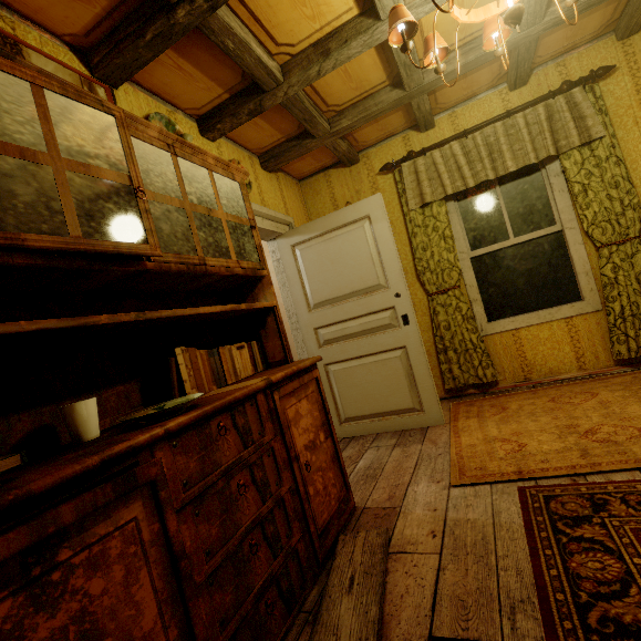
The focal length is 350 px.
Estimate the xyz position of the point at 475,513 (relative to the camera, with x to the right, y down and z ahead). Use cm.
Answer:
(79, 98, 180)

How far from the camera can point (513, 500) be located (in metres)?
1.81

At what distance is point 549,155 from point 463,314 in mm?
1661

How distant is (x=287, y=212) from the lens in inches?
150

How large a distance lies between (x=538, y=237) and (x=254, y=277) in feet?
9.55

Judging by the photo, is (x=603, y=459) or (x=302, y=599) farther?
(x=603, y=459)

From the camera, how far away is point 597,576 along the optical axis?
1.24 metres

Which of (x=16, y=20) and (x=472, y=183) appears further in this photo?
(x=472, y=183)

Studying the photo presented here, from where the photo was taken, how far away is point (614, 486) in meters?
1.68

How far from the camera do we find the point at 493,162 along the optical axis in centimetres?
334

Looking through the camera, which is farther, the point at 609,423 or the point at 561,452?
the point at 609,423

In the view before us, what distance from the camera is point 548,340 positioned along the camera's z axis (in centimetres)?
342

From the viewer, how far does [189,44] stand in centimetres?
209

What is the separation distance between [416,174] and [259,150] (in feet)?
5.20

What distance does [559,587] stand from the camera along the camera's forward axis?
4.08 feet

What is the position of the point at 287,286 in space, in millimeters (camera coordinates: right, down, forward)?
(-334, -350, 3581)

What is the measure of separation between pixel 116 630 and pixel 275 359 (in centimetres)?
151

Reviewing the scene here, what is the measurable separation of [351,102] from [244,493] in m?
3.11

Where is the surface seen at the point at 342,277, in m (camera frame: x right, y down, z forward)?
(0.21, -0.41, 3.30)

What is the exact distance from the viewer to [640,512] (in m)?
1.48

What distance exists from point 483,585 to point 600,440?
1347 mm

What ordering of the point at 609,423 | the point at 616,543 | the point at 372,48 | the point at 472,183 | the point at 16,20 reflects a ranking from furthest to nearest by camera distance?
1. the point at 472,183
2. the point at 372,48
3. the point at 609,423
4. the point at 16,20
5. the point at 616,543

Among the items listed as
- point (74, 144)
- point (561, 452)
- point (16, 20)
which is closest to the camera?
point (74, 144)
